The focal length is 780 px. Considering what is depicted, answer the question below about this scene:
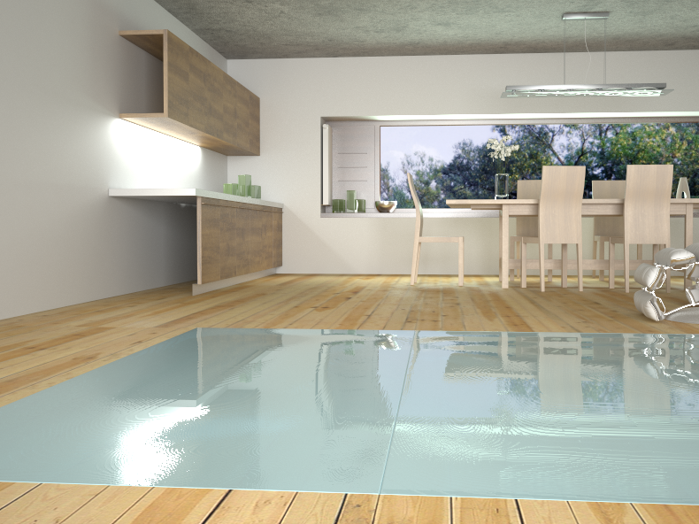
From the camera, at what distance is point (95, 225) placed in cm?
556

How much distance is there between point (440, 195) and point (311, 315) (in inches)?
193

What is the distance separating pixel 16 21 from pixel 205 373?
2.88 m

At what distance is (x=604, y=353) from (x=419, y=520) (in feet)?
6.63

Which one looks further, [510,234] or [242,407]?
[510,234]

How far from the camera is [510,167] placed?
9087 millimetres

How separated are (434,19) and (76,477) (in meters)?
6.39

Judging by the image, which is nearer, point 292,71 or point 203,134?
point 203,134

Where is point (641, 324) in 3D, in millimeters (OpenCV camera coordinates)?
(1544, 329, 4126)

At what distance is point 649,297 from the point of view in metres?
4.24

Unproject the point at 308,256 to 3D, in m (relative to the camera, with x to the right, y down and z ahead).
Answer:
(-0.47, -0.07, 8.96)

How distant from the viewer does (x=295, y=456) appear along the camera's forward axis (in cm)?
173

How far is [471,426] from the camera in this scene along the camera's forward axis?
1.99 meters

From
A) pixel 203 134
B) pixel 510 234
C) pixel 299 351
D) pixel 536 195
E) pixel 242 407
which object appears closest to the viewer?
pixel 242 407

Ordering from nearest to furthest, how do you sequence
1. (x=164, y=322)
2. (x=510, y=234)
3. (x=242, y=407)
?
1. (x=242, y=407)
2. (x=164, y=322)
3. (x=510, y=234)

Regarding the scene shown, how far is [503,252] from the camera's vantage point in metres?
6.69

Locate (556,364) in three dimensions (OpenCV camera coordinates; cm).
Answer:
(77, 38, 290)

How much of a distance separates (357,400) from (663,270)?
2512mm

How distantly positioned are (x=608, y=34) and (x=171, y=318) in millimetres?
5534

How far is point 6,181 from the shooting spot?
14.5ft

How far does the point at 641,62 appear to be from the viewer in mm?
8460

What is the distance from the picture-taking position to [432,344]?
3398mm

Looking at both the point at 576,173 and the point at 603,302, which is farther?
the point at 576,173
